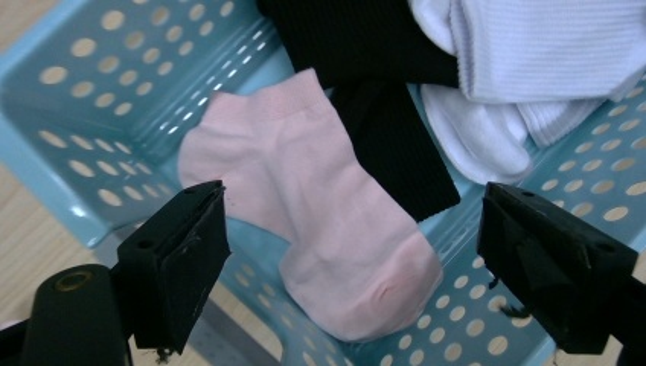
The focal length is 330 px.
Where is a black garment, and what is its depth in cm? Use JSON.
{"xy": [398, 156], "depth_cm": 19.4}
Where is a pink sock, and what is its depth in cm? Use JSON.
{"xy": [267, 144], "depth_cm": 18.1}
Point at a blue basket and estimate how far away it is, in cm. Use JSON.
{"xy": [113, 72], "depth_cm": 14.5}
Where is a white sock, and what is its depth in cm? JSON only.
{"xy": [480, 131], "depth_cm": 18.4}
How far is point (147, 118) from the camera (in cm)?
18.7
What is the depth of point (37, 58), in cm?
11.5
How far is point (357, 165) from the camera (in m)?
0.182
